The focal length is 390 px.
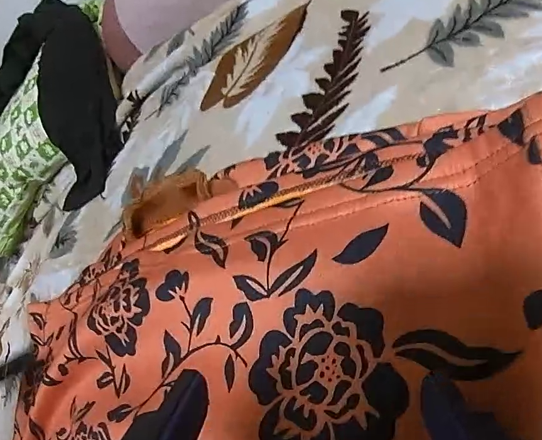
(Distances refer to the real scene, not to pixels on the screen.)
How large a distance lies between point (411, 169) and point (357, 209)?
30 mm

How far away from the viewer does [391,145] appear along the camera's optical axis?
0.597ft

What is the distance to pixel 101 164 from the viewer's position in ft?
1.788

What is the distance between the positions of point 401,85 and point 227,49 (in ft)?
0.928

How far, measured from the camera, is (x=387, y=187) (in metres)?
0.164

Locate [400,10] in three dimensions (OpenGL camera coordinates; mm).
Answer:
(103, 181, -278)

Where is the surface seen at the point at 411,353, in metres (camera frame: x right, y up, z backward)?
(0.050, -0.047, -0.125)

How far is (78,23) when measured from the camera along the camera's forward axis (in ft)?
2.059

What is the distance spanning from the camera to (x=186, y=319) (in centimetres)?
20.9

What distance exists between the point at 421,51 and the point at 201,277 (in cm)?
21.0

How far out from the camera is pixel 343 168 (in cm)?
19.5

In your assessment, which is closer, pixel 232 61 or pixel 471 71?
pixel 471 71

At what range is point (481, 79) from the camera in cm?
19.1

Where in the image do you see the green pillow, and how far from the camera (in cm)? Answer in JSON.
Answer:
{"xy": [15, 168], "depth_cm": 62.3}

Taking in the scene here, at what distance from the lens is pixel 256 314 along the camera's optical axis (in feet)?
0.592

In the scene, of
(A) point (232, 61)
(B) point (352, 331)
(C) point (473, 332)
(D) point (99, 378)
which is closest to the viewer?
(C) point (473, 332)

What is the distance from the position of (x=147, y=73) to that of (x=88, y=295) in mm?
401

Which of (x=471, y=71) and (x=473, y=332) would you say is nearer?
(x=473, y=332)
